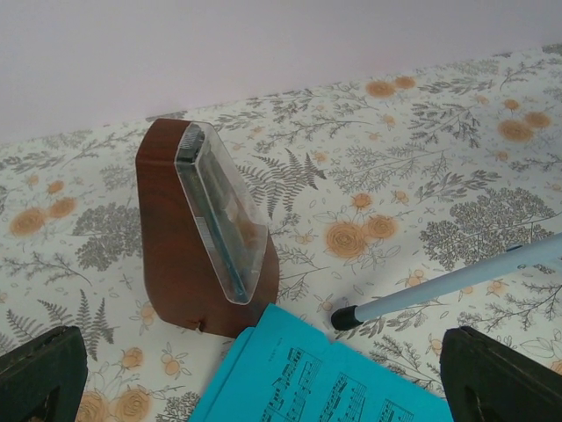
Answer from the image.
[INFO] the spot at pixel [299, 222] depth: 41.9 centimeters
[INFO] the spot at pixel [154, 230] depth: 25.0 centimeters
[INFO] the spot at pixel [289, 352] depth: 31.7 centimeters
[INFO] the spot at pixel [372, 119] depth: 51.9 centimeters
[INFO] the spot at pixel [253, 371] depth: 31.0 centimeters
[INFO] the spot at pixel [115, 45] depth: 44.4 centimeters
